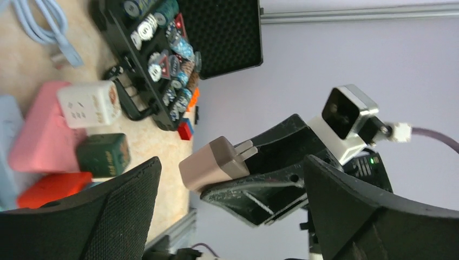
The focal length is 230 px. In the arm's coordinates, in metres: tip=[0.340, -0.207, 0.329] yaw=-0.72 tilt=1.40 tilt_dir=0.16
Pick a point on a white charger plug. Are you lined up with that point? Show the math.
White charger plug: pixel (88, 99)
Where the gripper would land if lowered vertically: left of the picture
Offset right in the picture ≈ 0.106 m
Offset up in the picture ≈ 0.058 m
Picture right, in the arm's axes = (cos(yaw), sin(yaw)) = (cos(-0.72), sin(-0.72)) = (0.752, -0.659)
Picture up, in the arm's axes = (-sin(yaw), cos(yaw)) = (0.659, 0.752)
Move = offset right × picture right + offset up × picture up = 0.106 × (0.752, -0.659) + 0.058 × (0.659, 0.752) = (0.118, -0.026) m
Goal = tip + move = (0.340, -0.207) + (0.118, -0.026) = (0.458, -0.233) m
Length of the move = √(0.118² + (-0.026)²) = 0.121 m
Lined up (within 0.02 m)? 0.121 ≥ 0.02, so no
